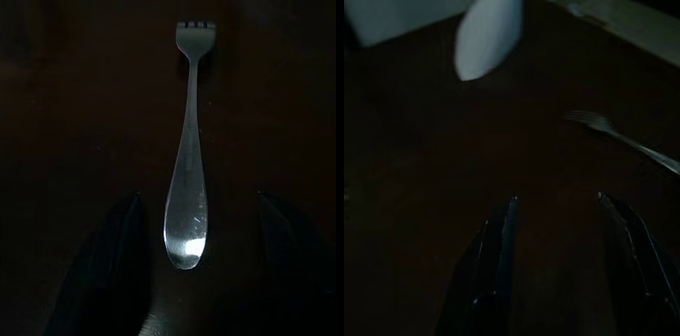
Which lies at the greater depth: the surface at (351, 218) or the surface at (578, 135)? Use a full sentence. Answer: As for the surface at (351, 218) and the surface at (578, 135), the farther away is the surface at (578, 135).
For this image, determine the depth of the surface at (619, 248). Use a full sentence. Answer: The camera sees the surface at (619, 248) at a depth of 0.080 meters.
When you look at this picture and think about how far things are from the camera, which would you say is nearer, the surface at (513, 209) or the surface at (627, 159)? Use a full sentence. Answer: Comparing how far the surface at (513, 209) and the surface at (627, 159) are from the camera, the nearer is the surface at (513, 209).
